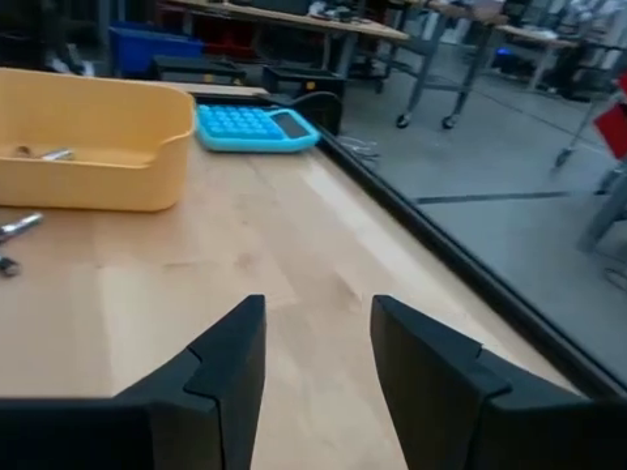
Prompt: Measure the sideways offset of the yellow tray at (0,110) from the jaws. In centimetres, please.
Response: Left by 28.4 cm.

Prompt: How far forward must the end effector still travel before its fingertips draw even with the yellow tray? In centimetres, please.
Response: 32.8 cm.

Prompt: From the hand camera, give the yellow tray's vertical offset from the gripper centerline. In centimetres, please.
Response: Up by 2.8 cm.

